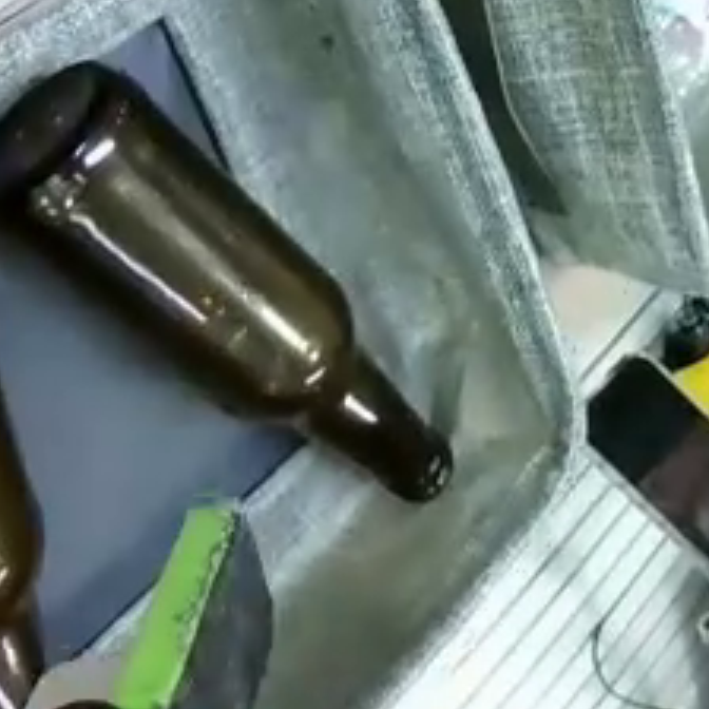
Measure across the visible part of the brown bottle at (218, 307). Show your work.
Physical size ≈ 4.7 cm
Edge pixels: (174, 356), (285, 234)
Size in the image = √((285 − 174)² + (356 − 234)²) = 165 px
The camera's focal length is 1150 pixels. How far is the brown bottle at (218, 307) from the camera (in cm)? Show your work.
Distance from the camera = focal length × physical size / size in the image = 1150 × 4.7 / 165 = 32.8 cm
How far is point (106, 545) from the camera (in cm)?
35.0
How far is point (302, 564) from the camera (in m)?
0.391
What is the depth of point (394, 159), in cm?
36.1
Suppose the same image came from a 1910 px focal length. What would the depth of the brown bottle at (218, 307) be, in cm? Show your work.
Distance from the camera = focal length × physical size / size in the image = 1910 × 4.7 / 165 = 54.4 cm
